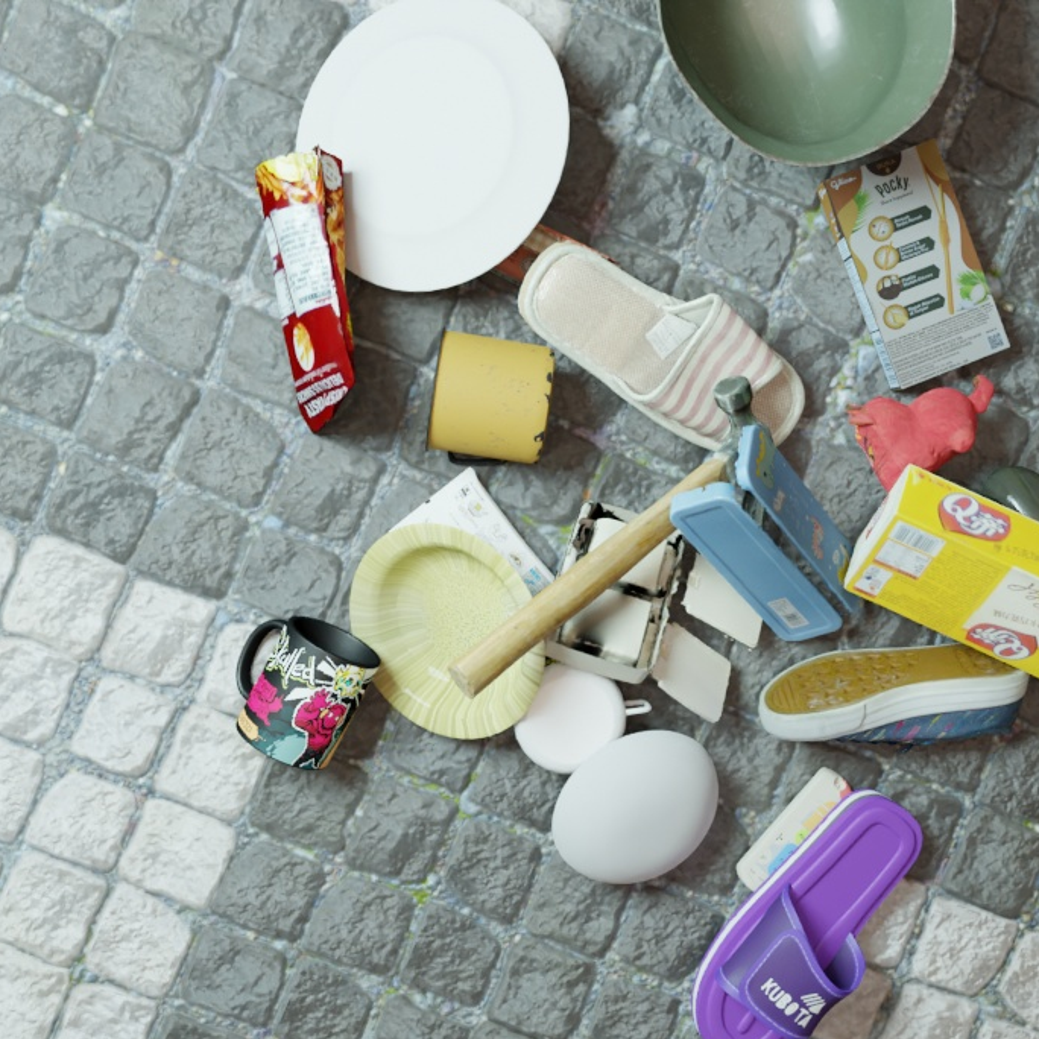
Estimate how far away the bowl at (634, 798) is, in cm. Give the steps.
Opposite edges: (554, 807), (717, 807)
Real size ~ 13.5 cm
Apparent size = 717 - 554 = 163 px
Focal length ~ 1390 px
Distance from the camera = focal length * real size / apparent size = 1390 * 13.5 / 163 = 115.1 cm
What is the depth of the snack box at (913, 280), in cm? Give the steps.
Opposite edges: (874, 161), (951, 371)
Real size ~ 19.0 cm
Apparent size = sqrt((951 - 874)**2 + (371 - 161)**2) = 224 px
Distance from the camera = focal length * real size / apparent size = 1390 * 19.0 / 224 = 117.9 cm
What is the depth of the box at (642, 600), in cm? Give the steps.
Opposite edges: (560, 562), (759, 640)
Real size ~ 17.8 cm
Apparent size = sqrt((759 - 560)**2 + (640 - 562)**2) = 214 px
Distance from the camera = focal length * real size / apparent size = 1390 * 17.8 / 214 = 115.6 cm
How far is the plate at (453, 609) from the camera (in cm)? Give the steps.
Opposite edges: (446, 526), (446, 737)
Real size ~ 17.4 cm
Apparent size = 737 - 526 = 211 px
Distance from the camera = focal length * real size / apparent size = 1390 * 17.4 / 211 = 114.6 cm
